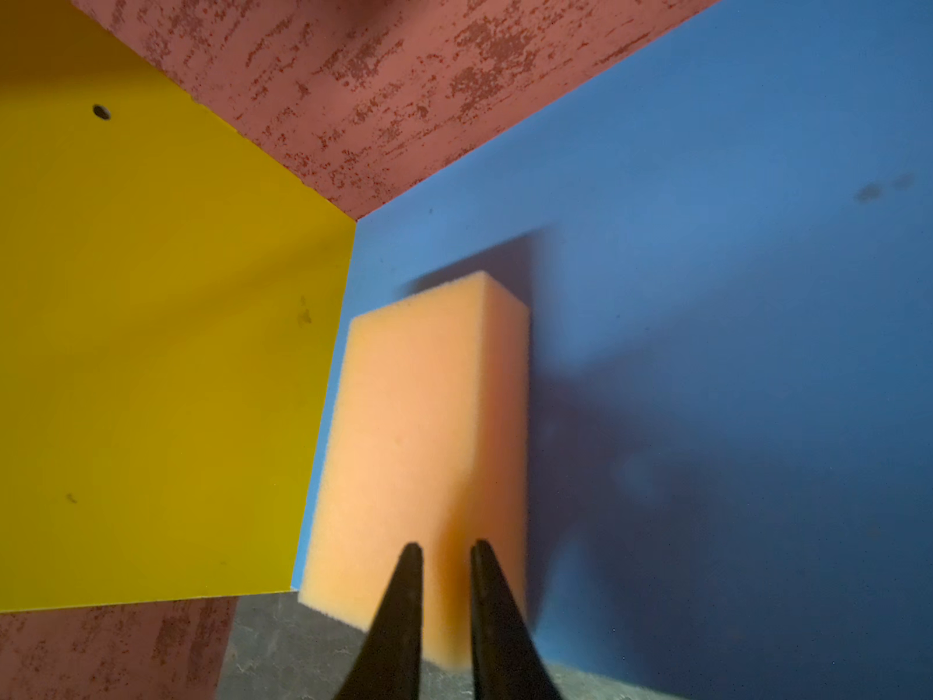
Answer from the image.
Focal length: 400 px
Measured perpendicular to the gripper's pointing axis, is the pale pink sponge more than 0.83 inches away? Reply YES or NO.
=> NO
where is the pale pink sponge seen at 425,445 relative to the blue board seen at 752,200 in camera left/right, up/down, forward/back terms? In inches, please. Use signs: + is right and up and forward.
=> [-3.7, -2.6, 0.0]
